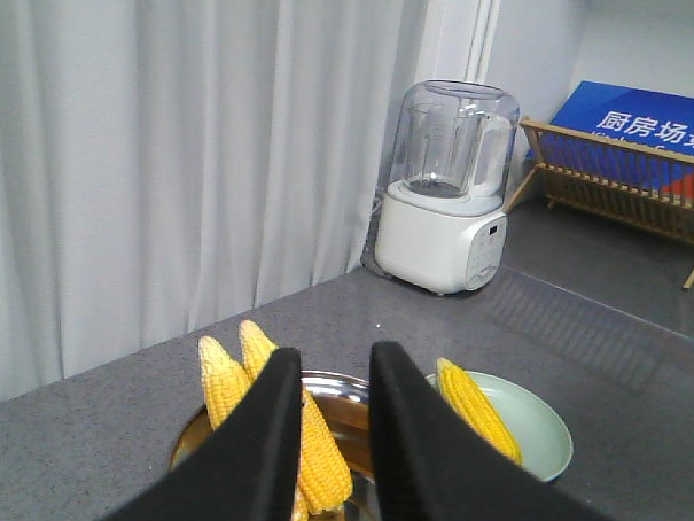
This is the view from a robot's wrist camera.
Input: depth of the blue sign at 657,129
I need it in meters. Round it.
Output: about 1.39 m
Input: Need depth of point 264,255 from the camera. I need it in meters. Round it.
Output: about 0.91 m
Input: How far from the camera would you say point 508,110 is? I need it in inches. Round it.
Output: about 39 in
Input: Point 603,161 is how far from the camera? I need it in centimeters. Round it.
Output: about 131 cm
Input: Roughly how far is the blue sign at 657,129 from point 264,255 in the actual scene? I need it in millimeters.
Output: about 1052 mm
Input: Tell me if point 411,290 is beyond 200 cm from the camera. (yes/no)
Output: no
